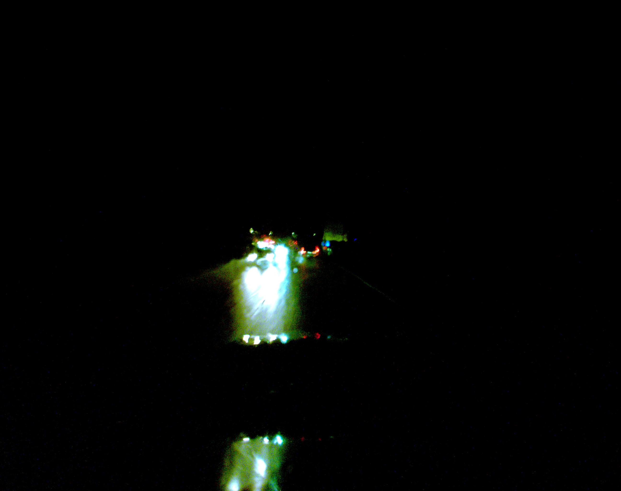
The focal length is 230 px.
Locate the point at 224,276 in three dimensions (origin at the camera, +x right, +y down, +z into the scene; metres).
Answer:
(-4.56, 1.62, 11.72)

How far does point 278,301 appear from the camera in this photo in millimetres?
6341

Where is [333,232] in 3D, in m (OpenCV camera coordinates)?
(3.35, -2.04, 40.95)

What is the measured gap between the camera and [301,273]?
1228 centimetres

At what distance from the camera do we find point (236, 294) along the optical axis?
288 inches

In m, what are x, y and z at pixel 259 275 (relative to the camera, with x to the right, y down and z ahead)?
(-2.83, 1.57, 11.82)

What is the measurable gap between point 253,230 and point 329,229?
14.8 m

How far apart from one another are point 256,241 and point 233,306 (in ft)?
82.2

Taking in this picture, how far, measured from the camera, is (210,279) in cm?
1076

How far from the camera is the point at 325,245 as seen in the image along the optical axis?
40.9 meters

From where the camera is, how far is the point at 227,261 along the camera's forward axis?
23.3 meters

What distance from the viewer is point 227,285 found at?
360 inches

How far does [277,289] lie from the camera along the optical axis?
318 inches

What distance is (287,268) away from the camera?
49.9ft
